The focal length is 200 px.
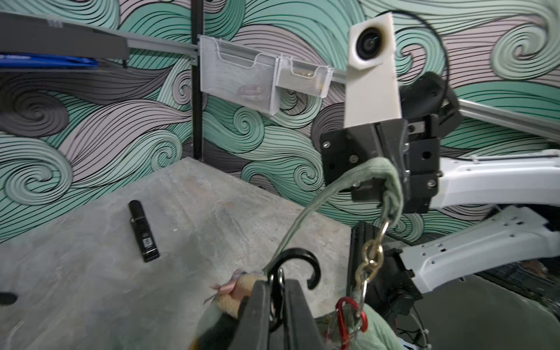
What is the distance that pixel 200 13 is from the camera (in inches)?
25.73

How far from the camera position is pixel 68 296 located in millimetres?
359

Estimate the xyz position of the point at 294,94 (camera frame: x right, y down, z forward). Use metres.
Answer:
(0.060, -0.258, 0.643)

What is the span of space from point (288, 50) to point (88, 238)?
27.74 inches

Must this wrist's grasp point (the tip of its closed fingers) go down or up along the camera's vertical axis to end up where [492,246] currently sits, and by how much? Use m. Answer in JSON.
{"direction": "down", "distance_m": 0.053}

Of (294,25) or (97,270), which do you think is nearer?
(97,270)

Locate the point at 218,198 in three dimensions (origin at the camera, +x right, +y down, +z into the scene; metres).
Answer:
(-0.196, 0.064, 0.668)

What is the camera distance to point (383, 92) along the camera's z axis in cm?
17.2

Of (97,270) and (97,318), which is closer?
(97,318)

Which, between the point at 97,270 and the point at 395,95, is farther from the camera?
the point at 97,270

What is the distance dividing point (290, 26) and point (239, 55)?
0.546ft

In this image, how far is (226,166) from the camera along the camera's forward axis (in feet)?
2.88

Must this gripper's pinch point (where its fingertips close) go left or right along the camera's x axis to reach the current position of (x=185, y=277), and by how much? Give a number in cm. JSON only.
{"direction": "left", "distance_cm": 19.9}

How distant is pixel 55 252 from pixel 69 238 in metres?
0.04

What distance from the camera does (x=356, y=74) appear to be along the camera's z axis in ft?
0.58

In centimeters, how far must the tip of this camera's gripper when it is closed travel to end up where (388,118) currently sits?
16.2

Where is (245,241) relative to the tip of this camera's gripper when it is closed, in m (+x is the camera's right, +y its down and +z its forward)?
(-0.085, 0.113, 0.445)

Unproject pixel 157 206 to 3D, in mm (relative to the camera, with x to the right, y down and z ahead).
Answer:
(-353, 77, 583)

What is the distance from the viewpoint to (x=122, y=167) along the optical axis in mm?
622

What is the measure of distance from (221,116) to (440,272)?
30.82 inches

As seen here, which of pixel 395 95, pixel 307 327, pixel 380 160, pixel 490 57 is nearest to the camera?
pixel 307 327

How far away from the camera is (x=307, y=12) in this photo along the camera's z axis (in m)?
0.55

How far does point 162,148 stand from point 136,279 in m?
0.47

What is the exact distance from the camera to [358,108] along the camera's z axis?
183 mm

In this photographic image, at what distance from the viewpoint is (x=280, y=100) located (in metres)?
0.63

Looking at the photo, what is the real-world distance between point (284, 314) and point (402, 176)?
103 mm

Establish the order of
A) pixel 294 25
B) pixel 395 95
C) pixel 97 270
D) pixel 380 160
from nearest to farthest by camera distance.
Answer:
pixel 380 160 → pixel 395 95 → pixel 97 270 → pixel 294 25
